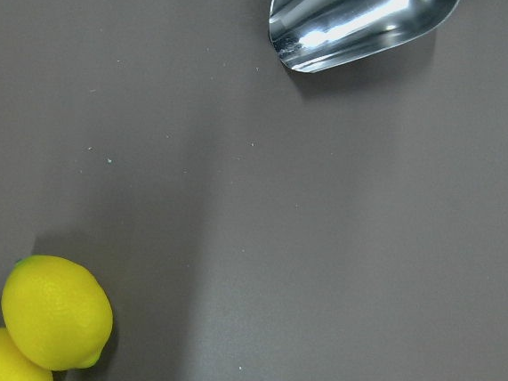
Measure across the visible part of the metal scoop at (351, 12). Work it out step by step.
Physical size ≈ 13.2 cm
Opposite edges: (270, 12), (450, 12)
Apparent size = 450 − 270 = 180 px
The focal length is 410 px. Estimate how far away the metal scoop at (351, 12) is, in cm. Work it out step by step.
Depth = focal length × physical size / apparent size = 410 × 13.2 / 180 = 30.1 cm
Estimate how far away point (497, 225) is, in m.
0.329
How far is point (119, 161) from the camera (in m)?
0.338
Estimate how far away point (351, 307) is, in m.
0.329
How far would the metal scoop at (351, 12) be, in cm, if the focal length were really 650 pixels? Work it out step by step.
Depth = focal length × physical size / apparent size = 650 × 13.2 / 180 = 47.7 cm
